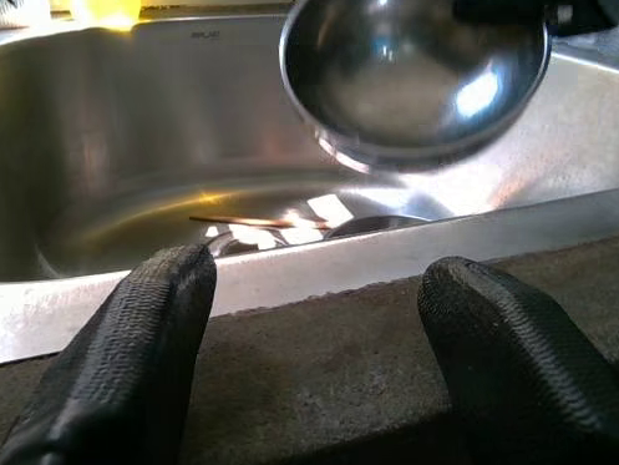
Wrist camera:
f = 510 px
Operator: does the camera sit more than 18 in from pixel [303, 95]
(yes/no)
Robot: No
Operator: How far are pixel [303, 95] and pixel [558, 221] from each other?
Robot: 6.4 in or so.
Operator: From the viewpoint of this shot, is pixel [558, 221] under 3 in away? (yes/no)
Robot: No
Operator: I need to know: is pixel [401, 392] nearer the camera than pixel [578, 131] is? (yes/no)
Robot: Yes
Operator: Find the depth of pixel [402, 43].
Robot: It's about 12.1 in away.
